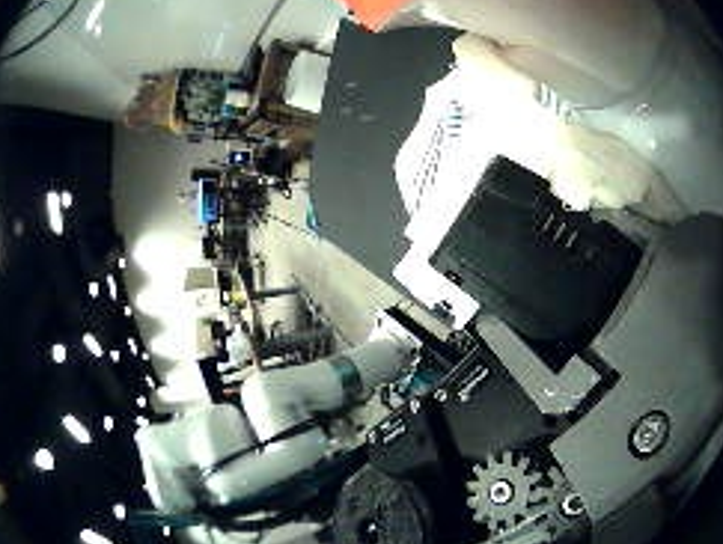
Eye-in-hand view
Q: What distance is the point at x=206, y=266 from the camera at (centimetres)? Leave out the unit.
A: 501.2
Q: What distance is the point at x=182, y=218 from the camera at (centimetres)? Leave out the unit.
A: 433.9
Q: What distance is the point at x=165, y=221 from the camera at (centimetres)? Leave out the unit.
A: 414.6
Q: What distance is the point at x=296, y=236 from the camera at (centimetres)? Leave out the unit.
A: 271.3
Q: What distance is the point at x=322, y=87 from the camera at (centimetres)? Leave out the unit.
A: 81.9
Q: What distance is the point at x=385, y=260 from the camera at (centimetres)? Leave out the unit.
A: 40.5
